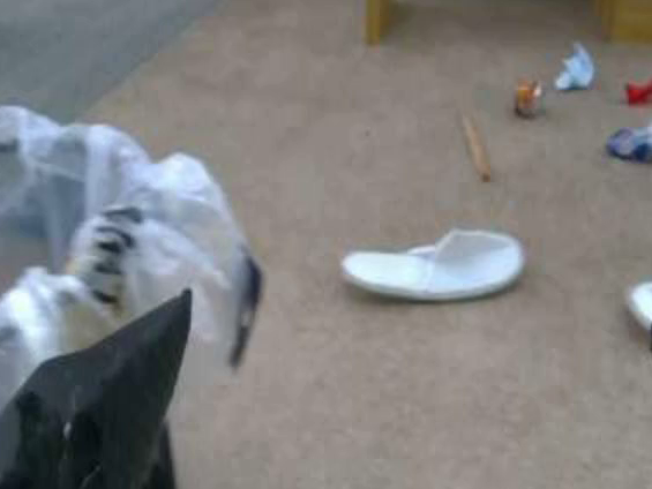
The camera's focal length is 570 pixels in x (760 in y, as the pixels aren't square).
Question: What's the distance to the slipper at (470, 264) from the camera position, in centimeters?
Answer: 77.6 cm, roughly.

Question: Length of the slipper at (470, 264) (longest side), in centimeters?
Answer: I'd guess 24.1 cm.

